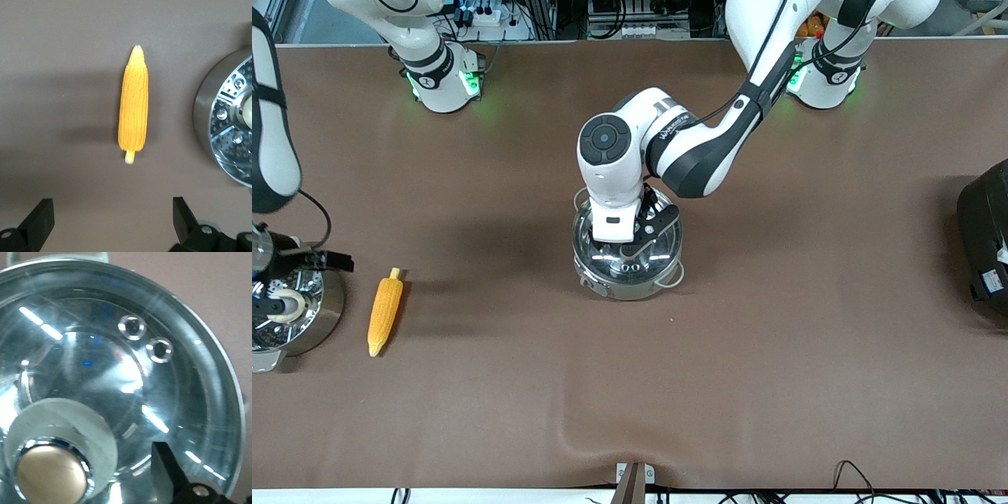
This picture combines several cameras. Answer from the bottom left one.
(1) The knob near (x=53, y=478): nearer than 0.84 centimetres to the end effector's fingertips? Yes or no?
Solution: no
